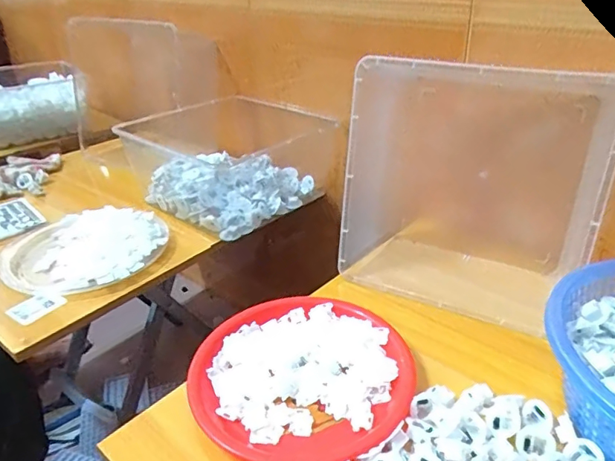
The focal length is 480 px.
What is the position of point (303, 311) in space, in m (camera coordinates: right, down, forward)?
(-0.004, 0.100, 0.595)

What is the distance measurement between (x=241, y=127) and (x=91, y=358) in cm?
71.7

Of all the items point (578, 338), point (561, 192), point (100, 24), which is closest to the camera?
point (578, 338)

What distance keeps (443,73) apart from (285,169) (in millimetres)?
401

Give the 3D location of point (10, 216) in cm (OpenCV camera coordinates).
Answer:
(-50.5, -2.5, 84.5)

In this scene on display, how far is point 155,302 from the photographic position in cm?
97.1

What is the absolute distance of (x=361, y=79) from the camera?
587mm

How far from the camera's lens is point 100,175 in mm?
1043

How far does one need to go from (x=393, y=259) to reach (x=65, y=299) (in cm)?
46.2

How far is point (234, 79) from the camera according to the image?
43.57 inches

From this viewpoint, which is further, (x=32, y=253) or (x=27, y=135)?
(x=27, y=135)

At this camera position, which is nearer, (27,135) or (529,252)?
(529,252)

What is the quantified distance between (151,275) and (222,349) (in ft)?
0.73

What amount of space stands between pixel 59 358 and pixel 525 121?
1205 millimetres

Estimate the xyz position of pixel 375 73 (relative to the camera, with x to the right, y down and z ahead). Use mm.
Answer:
(84, -191, 586)

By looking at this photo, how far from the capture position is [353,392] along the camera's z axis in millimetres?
495

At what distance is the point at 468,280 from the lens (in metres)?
0.67

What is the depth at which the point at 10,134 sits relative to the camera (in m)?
1.17

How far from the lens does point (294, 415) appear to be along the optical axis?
0.48 meters

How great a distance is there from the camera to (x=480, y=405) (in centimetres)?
47.5

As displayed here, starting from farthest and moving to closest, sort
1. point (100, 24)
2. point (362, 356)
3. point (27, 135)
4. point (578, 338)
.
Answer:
point (27, 135) > point (100, 24) > point (362, 356) > point (578, 338)

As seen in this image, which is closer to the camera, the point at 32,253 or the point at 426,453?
the point at 426,453

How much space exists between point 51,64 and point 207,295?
0.79 m
